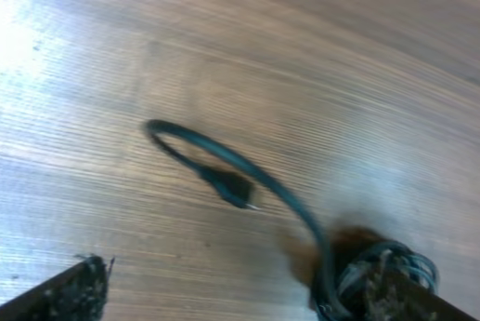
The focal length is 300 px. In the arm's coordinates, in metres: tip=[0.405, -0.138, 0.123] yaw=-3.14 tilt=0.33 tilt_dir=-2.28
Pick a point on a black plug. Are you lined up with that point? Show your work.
Black plug: at (235, 187)
Going straight down, the gripper lands at: (199, 177)
Gap right in the image ≈ 0.027 m
Gap up in the image ≈ -0.009 m
Image right, in the arm's axes = (cos(yaw), sin(yaw)) = (cos(-3.14), sin(-3.14)) = (-1.000, -0.002)
Image up, in the arm's axes = (-sin(yaw), cos(yaw)) = (0.002, -1.000)
Move = gap right * image right + gap up * image up = 0.027 * (-1.000, -0.002) + (-0.009) * (0.002, -1.000) = (-0.027, 0.009) m
Goal = tip + move = (0.405, -0.138) + (-0.027, 0.009) = (0.378, -0.129) m
Length of the move = sqrt((-0.027)^2 + 0.009^2) = 0.028 m
Lined up (within 0.02 m)? 0.028 >= 0.02, so no
